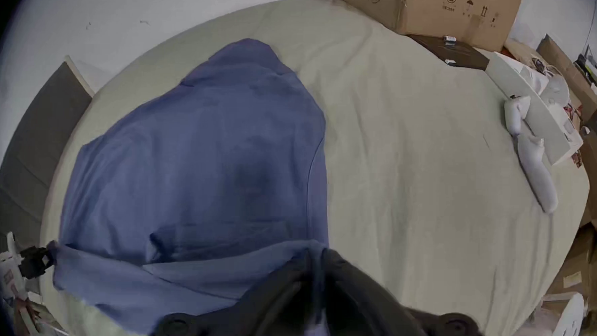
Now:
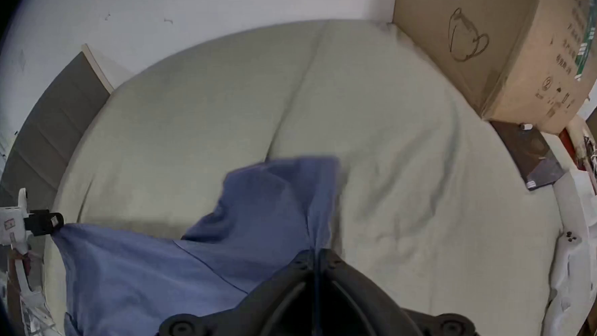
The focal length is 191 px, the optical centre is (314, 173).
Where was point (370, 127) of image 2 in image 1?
[300, 42]
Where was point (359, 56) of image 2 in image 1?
[297, 15]
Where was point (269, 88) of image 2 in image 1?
[232, 40]
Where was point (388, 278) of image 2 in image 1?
[315, 98]
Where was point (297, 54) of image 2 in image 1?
[251, 22]
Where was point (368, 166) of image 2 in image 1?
[297, 56]
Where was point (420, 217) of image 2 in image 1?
[336, 71]
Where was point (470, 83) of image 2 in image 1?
[385, 14]
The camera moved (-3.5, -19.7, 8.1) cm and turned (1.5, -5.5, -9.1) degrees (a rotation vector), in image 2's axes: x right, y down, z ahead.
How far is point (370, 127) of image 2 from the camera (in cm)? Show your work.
Same point in image 1: (300, 42)
Lens distortion: too large to triangulate
Depth ≈ 26.5 cm
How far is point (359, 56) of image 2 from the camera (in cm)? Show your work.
Same point in image 1: (297, 15)
Lens distortion: too large to triangulate
Depth ≈ 38.4 cm
